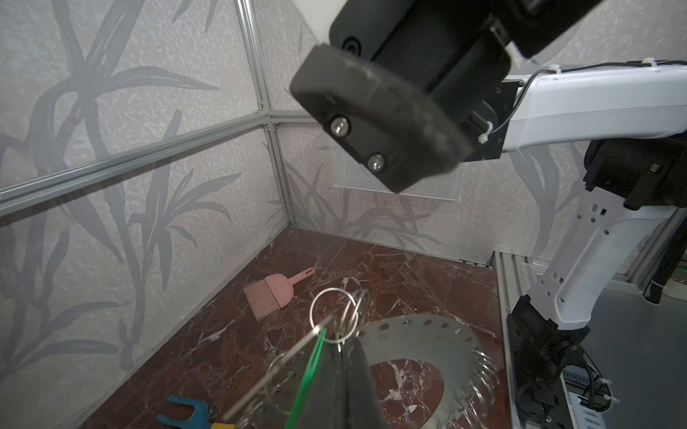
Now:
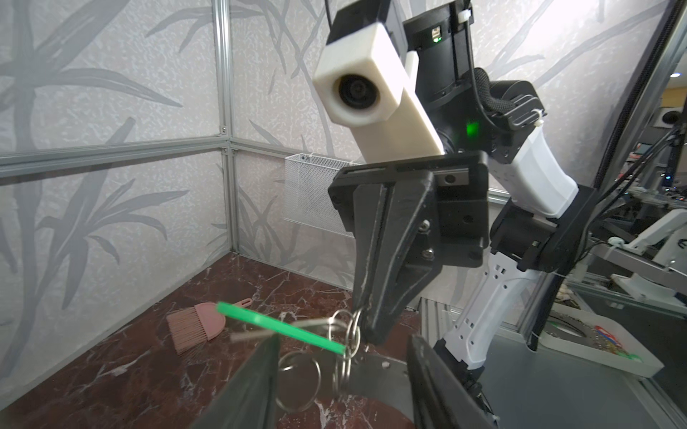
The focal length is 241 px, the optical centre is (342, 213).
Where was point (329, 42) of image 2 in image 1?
moved
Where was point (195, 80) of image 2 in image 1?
[226, 58]
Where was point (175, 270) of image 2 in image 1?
[243, 248]
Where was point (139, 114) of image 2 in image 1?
[184, 105]
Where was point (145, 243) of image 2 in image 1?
[214, 226]
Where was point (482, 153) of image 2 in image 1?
moved
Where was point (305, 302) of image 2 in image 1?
[365, 267]
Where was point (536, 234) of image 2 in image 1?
moved
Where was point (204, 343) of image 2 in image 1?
[278, 310]
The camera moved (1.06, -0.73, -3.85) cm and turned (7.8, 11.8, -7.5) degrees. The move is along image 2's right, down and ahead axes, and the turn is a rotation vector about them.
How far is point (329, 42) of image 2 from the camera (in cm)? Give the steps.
Match in image 1: it moved, so can't triangulate
Depth by eye ≈ 10.8 cm
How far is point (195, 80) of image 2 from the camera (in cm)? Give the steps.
Match in image 1: (226, 58)
Lens distortion: small, but non-square pixels can throw off triangulation
Depth by eye ≈ 68.6 cm
